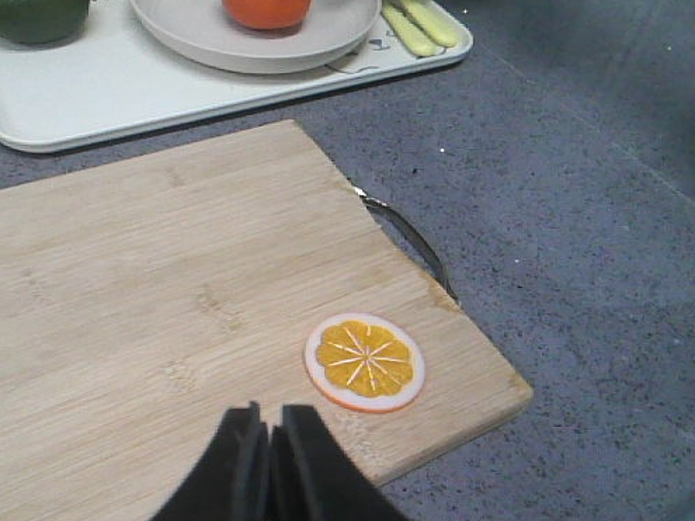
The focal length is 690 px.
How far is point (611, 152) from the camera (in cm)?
48.7
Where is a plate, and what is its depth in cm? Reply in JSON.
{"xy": [186, 17], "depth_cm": 55.6}
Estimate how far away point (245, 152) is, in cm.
43.0
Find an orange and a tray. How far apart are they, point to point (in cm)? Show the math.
Orange: at (257, 10), depth ≈ 50.7 cm
Tray: at (107, 84), depth ≈ 48.5 cm
Offset across the image ≈ 12.1 cm
Depth offset = 50.7 − 48.5 = 2.2 cm
Total distance = √(offset across the image² + depth offset²) = √(12.1² + 2.2²) = 12.3 cm
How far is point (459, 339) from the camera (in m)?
0.35
